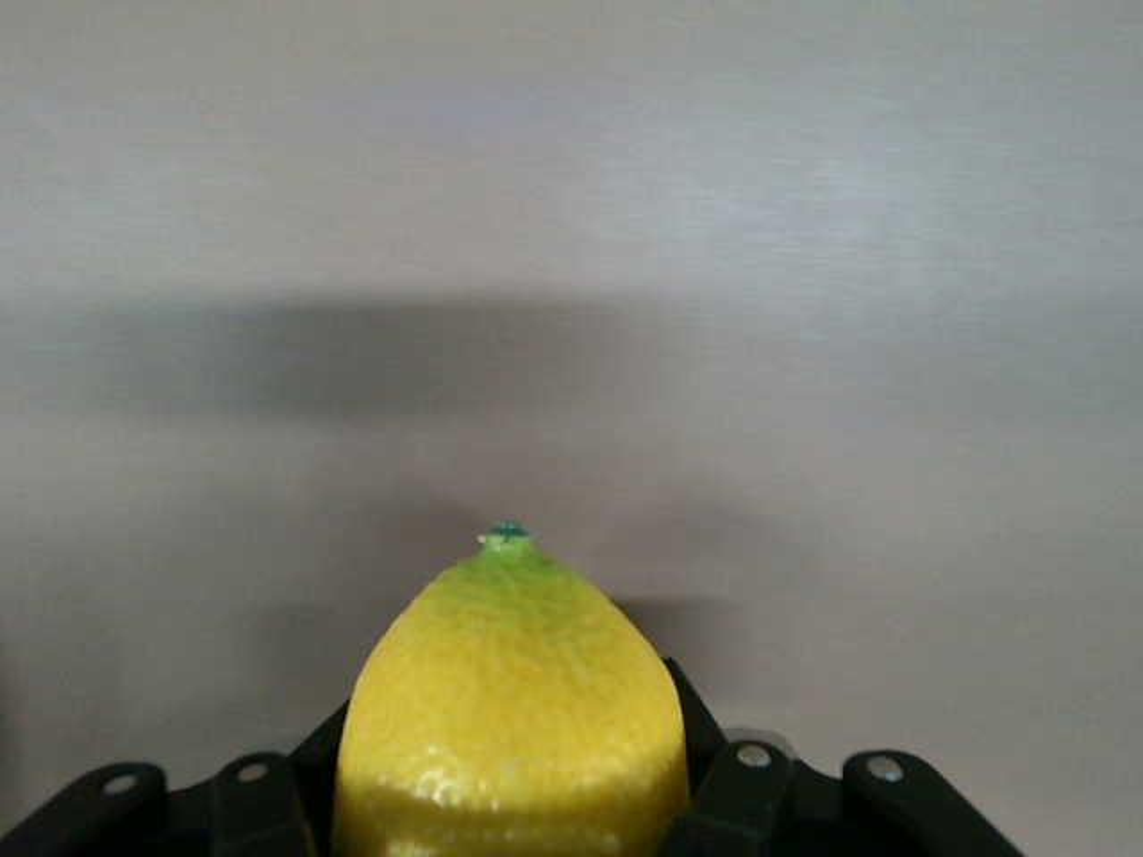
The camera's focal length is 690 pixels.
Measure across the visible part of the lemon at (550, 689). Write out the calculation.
Real size: about 5.3 cm
Endpoints: (354, 689), (674, 689)
Size in pixels = 674 - 354 = 320 px
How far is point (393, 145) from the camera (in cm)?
16.5
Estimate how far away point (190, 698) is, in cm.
19.9
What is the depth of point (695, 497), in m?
0.18
